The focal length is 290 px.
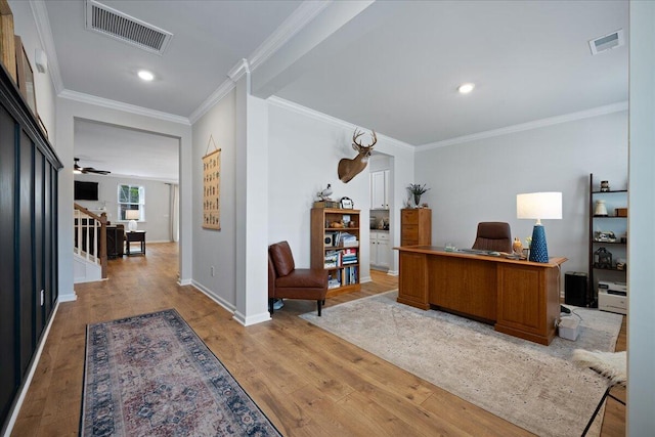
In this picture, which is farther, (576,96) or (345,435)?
(576,96)

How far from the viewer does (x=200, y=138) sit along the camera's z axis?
14.0 ft

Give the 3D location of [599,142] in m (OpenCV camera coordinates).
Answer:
(3.76, -1.05, 3.96)

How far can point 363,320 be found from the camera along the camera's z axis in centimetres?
313

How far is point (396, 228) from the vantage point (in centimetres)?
562

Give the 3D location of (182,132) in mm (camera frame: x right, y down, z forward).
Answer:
(-2289, -1359, 4523)

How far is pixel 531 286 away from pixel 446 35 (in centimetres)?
233

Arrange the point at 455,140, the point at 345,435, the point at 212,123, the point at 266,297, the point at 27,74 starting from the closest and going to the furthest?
the point at 345,435 → the point at 27,74 → the point at 266,297 → the point at 212,123 → the point at 455,140

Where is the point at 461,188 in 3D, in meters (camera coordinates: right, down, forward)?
(2.51, -0.56, 5.38)

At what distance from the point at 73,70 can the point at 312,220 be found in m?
3.20

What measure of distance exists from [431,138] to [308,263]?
337 cm

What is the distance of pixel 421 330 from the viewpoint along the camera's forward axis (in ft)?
9.49

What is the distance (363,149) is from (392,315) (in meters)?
2.39

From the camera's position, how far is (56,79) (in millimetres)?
3248

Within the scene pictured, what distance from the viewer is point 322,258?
13.3ft

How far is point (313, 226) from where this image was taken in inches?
165

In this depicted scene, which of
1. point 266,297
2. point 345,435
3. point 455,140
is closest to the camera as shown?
point 345,435

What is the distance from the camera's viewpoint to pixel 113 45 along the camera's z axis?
103 inches

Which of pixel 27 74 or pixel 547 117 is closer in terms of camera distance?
pixel 27 74

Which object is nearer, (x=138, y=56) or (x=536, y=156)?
(x=138, y=56)

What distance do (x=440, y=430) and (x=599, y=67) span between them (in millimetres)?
3656

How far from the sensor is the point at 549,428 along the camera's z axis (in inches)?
61.2

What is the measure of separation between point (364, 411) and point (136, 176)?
11639 millimetres
